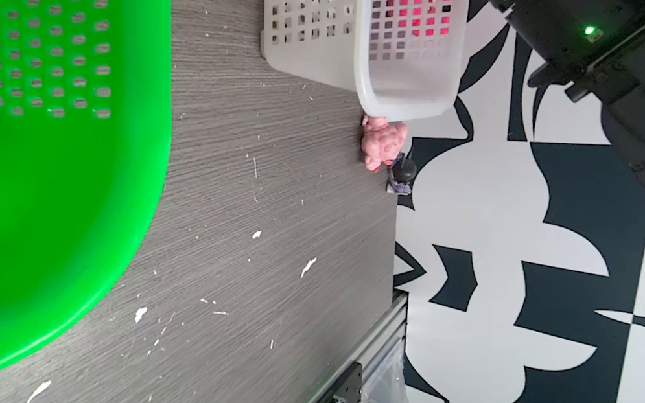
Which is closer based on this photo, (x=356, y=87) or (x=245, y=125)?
(x=356, y=87)

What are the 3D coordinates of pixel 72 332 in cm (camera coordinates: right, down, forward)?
(-14.4, 7.1, 22.4)

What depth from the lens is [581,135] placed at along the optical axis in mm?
677

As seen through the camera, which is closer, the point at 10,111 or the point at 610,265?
the point at 10,111

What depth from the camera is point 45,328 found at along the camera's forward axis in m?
0.12

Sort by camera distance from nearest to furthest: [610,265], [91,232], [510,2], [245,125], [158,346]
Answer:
[91,232], [158,346], [510,2], [245,125], [610,265]

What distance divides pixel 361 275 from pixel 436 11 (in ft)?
1.03

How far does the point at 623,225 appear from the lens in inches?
26.63

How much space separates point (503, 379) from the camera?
0.79 metres

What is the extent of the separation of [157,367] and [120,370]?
0.03 meters

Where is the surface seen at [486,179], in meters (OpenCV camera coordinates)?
(0.232, -0.030, 0.738)

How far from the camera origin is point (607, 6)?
0.985 ft

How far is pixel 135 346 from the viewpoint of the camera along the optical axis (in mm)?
270

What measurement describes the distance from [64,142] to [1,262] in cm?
4.9

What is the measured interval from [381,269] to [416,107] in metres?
0.35

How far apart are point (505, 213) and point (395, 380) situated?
315 millimetres

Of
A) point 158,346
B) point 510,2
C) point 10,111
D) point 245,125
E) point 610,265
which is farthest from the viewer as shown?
point 610,265

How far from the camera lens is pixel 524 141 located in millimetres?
707

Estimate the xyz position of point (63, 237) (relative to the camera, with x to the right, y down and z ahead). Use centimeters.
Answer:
(-8.8, 1.2, 13.2)

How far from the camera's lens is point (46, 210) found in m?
0.14

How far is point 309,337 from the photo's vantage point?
50.6 centimetres

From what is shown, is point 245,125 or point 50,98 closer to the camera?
point 50,98

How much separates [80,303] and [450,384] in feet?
2.63
